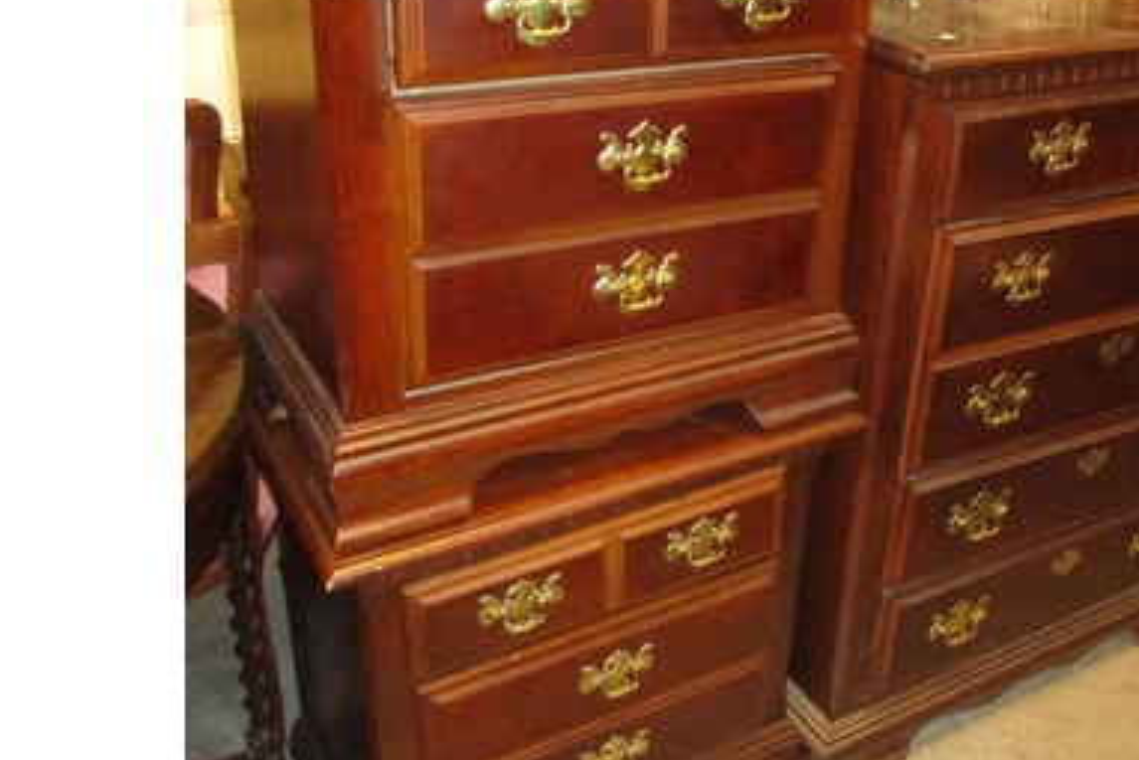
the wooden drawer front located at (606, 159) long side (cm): 47
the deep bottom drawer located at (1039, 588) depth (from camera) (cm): 276
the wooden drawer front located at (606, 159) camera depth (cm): 200
